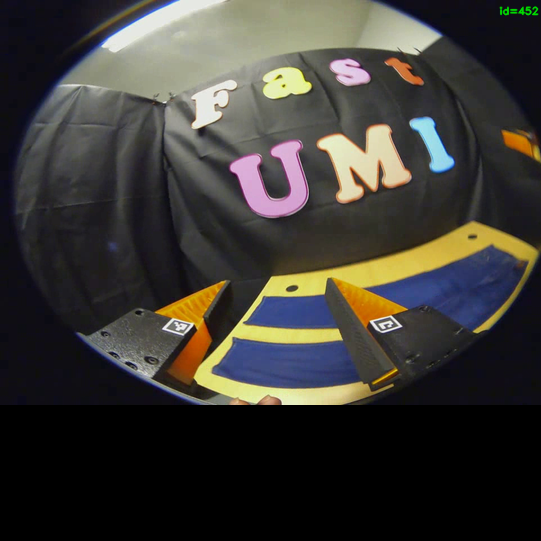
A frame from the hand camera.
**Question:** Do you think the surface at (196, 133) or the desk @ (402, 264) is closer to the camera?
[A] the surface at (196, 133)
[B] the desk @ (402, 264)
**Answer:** [B]

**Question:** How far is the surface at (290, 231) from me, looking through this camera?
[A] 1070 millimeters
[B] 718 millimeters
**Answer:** [B]

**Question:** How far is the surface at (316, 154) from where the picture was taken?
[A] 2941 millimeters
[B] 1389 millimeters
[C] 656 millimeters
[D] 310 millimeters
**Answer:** [C]

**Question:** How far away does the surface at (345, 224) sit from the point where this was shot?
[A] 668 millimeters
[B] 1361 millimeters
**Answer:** [A]

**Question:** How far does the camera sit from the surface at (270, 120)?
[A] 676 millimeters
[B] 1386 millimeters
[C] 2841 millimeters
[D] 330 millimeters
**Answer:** [A]

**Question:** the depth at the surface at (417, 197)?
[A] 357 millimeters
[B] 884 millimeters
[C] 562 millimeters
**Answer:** [C]

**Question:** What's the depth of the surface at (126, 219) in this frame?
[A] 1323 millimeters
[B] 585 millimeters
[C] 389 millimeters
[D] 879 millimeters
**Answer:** [B]

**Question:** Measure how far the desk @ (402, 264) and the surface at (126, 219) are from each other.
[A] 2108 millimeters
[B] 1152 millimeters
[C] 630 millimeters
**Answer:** [B]

